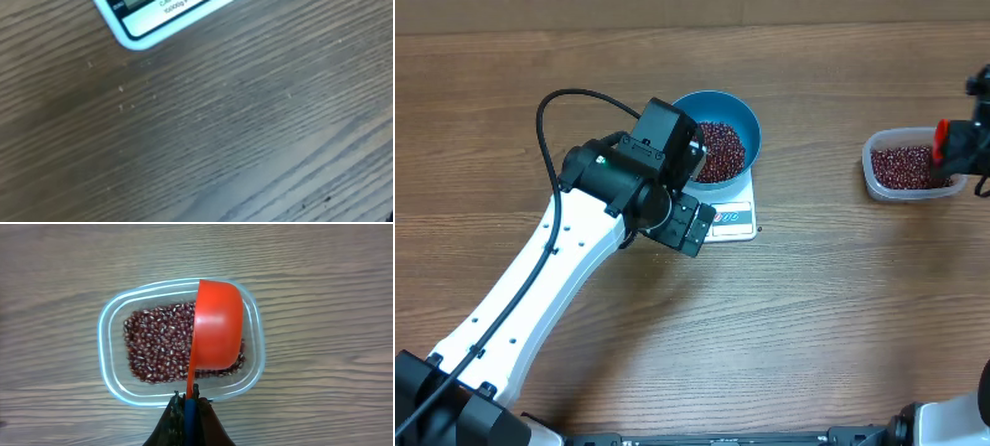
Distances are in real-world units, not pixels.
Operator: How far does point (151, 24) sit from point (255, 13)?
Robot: Approximately 6.1 cm.
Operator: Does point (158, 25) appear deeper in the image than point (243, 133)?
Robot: no
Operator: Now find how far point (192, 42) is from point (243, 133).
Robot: Just about 6.2 cm.
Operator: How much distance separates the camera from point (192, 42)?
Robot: Around 25.7 cm.
